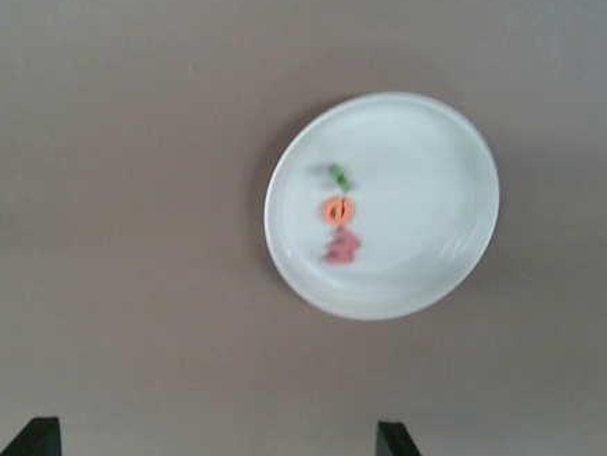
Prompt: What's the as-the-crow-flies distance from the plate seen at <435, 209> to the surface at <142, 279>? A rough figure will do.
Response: 11 inches.

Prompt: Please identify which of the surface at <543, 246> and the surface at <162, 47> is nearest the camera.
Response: The surface at <162, 47>.

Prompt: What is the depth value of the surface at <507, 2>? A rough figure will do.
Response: 17 inches.

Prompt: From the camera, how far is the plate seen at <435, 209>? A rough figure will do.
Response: 19 inches.

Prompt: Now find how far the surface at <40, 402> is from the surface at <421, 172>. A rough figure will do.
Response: 17 inches.

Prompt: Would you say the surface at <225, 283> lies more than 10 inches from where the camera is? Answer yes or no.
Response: Yes.

